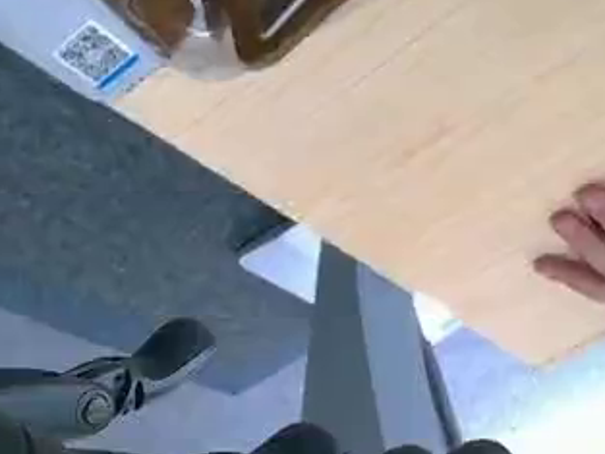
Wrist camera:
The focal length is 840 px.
Query: From the spot at (418, 263), how far is the spot at (31, 12), in m?
Result: 0.291
Query: Depth reading at the spot at (31, 12), in m?
Result: 0.294
Query: Please tell me the depth of the spot at (418, 263) as seen from the camera. (in m)
Result: 0.512
Query: how far the spot at (451, 170) from the spot at (341, 111)
(in m)
Result: 0.083
